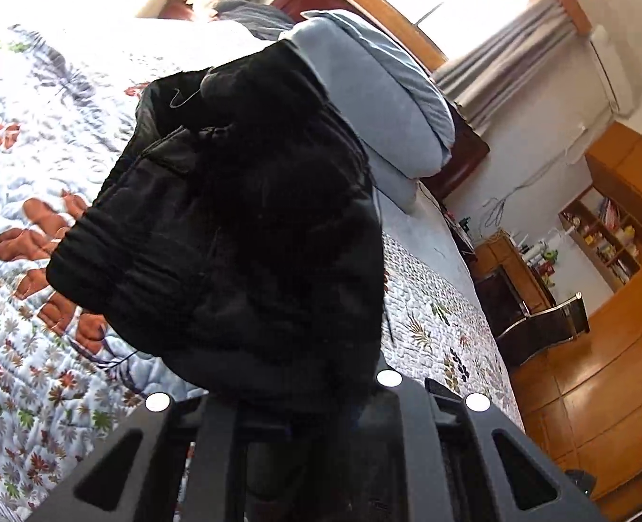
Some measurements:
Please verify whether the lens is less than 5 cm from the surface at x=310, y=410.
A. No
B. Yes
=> A
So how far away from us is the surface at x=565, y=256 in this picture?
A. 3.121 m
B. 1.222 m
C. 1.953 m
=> C
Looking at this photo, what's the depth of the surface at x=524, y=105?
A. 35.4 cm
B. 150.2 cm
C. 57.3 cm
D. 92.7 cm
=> B
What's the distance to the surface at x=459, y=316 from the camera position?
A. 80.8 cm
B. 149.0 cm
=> A
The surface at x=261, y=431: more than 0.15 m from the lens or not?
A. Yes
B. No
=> B
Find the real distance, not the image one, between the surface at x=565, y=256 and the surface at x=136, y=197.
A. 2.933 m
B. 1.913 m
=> A
